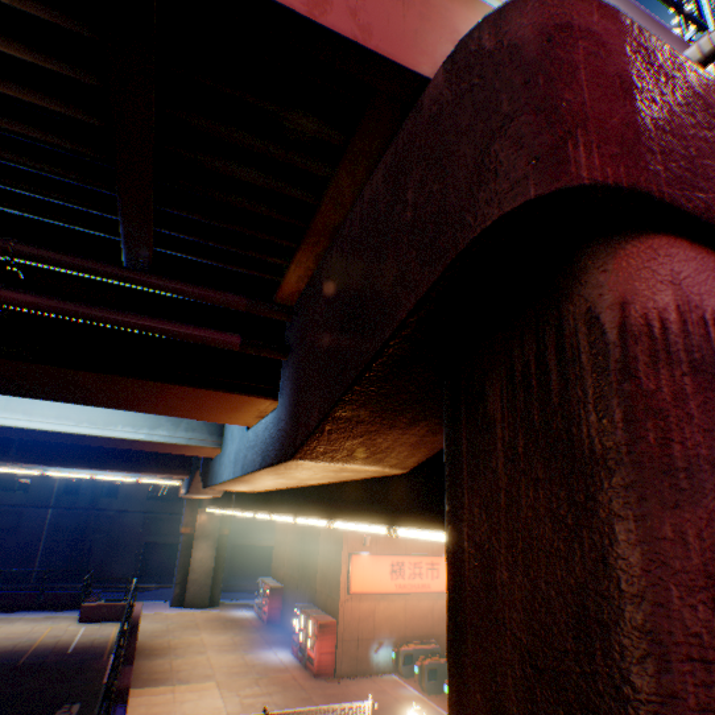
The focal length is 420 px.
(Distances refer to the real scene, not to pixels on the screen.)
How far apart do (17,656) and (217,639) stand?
320 inches

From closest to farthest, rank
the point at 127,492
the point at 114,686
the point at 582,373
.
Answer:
the point at 582,373 → the point at 114,686 → the point at 127,492

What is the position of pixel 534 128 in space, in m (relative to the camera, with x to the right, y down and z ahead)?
(0.85, -1.10, 2.13)

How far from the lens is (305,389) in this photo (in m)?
4.33

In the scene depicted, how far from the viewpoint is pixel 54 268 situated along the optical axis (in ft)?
14.9

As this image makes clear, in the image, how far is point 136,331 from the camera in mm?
4727

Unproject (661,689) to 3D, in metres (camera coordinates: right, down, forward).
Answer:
(1.12, 1.22, 1.51)

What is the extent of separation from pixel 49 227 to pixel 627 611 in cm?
617

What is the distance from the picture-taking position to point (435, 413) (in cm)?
375

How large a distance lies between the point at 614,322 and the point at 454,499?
1388 millimetres

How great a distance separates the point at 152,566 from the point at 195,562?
1501cm

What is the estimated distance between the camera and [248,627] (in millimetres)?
22499

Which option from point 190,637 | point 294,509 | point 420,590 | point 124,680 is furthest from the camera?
point 190,637

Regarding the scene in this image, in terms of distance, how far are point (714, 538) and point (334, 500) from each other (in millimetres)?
5677

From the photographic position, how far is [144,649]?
18.0 m

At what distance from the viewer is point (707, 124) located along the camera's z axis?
2590 millimetres

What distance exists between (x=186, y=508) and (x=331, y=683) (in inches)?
654

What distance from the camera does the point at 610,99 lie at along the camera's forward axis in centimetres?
219

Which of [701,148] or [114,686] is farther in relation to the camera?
[114,686]

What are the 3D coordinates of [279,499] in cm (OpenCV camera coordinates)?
(-190, 344, 992)

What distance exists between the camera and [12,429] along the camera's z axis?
8.86 meters

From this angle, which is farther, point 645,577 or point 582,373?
point 582,373
